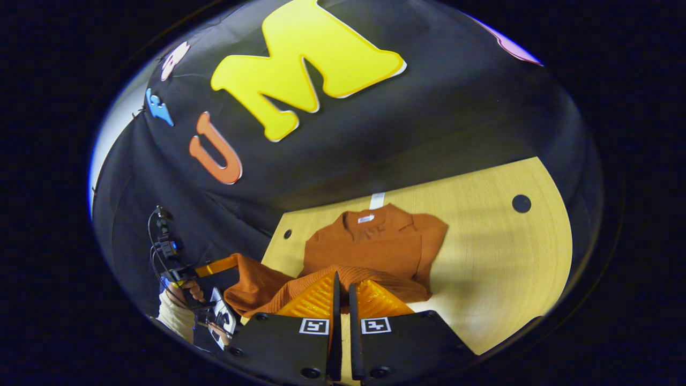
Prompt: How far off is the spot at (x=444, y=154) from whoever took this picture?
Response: Approx. 35.4 cm

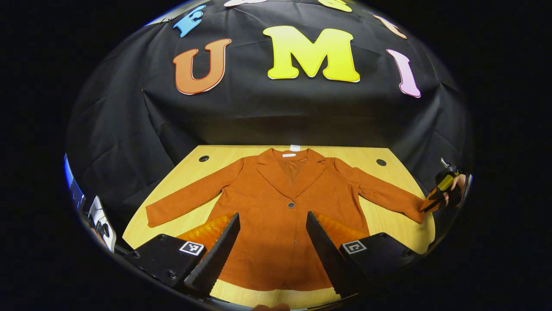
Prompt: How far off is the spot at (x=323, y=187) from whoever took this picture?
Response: Approx. 40.6 cm

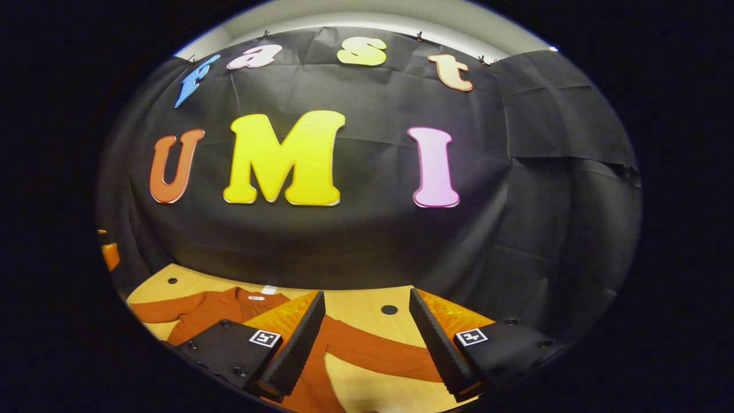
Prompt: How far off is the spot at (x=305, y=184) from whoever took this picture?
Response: Approx. 50.0 cm

